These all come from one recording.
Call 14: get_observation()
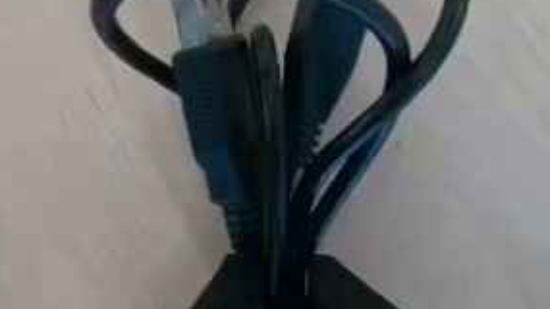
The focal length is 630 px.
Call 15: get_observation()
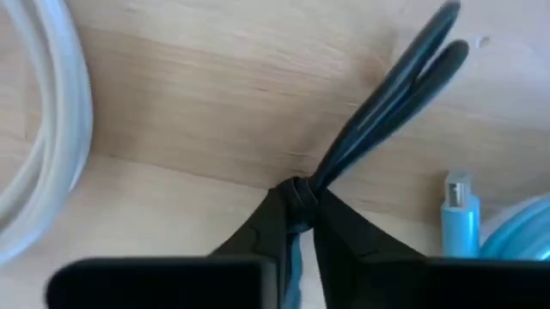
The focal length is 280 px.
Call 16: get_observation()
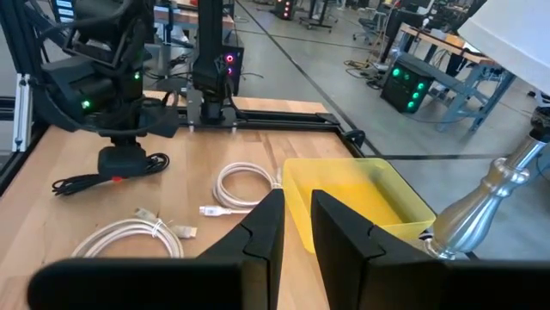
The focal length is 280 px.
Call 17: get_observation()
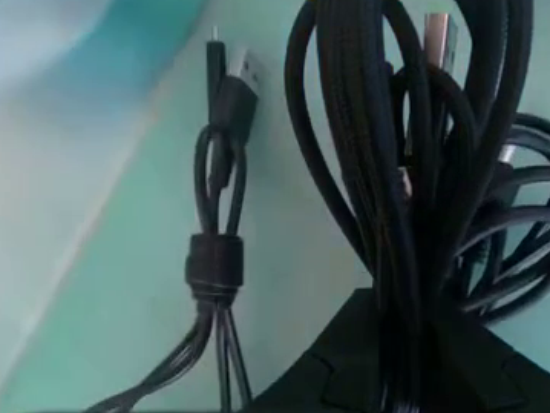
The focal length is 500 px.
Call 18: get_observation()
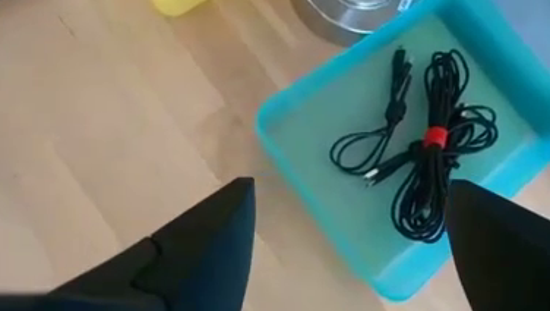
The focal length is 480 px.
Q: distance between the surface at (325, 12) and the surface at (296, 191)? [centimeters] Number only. 16.8
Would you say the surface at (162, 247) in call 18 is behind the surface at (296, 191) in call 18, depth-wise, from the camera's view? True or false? false
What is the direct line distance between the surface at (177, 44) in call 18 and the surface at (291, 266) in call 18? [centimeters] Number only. 22.5
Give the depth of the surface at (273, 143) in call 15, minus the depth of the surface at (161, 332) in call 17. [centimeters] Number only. -7.6
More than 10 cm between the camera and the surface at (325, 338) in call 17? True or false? false
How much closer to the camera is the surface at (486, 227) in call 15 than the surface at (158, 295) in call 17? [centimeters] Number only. 7.2
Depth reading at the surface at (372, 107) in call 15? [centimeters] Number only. 8.6
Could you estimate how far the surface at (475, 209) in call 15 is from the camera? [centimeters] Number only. 9.1
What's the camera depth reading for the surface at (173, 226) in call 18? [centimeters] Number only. 8.2
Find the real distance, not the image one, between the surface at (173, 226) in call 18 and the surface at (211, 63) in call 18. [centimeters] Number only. 37.8
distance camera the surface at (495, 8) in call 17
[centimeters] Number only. 8.2
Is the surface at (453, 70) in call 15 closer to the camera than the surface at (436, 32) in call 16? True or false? true
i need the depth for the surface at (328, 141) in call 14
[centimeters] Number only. 10.7
